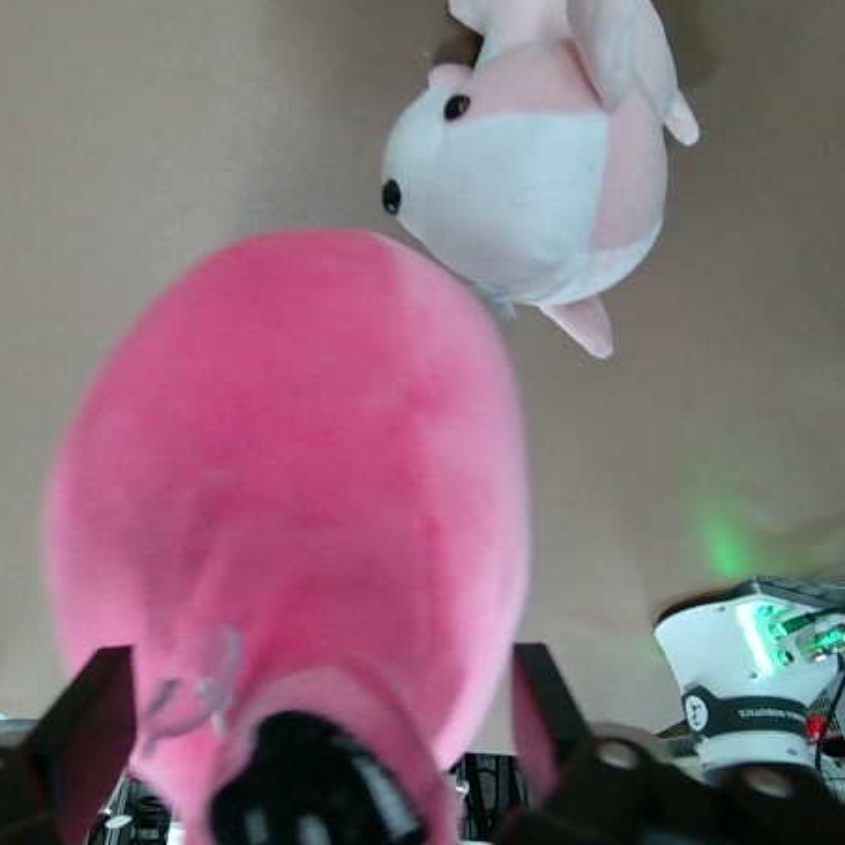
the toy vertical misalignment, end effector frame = up: 31 millimeters
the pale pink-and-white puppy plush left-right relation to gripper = right
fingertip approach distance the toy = 19 millimeters
